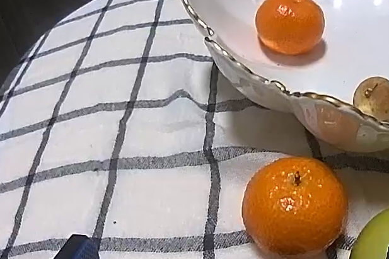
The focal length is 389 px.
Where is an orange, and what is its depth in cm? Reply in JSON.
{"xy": [295, 206], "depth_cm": 15.7}
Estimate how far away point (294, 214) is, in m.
0.156
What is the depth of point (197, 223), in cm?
19.3
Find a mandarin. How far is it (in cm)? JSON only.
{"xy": [290, 23], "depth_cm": 24.3}
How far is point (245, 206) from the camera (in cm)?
16.9
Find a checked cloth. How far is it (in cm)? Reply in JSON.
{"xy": [122, 146], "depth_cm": 23.5}
